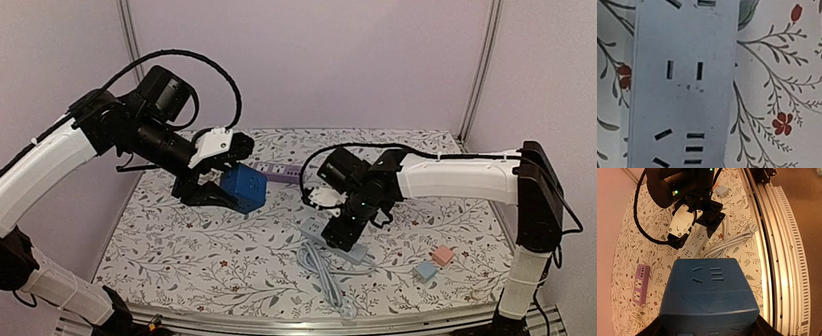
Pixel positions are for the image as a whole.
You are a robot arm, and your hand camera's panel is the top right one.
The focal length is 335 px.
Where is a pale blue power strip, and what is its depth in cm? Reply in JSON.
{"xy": [681, 103], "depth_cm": 13.9}
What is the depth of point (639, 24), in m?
0.13
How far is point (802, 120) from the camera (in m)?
0.18
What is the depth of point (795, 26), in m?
0.17
